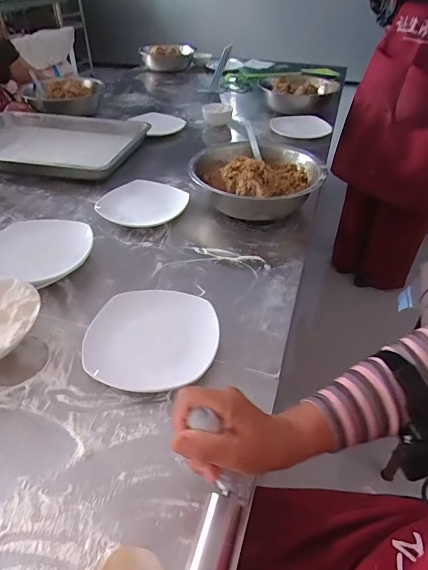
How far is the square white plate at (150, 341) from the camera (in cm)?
53.5
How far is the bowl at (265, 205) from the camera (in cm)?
83.4
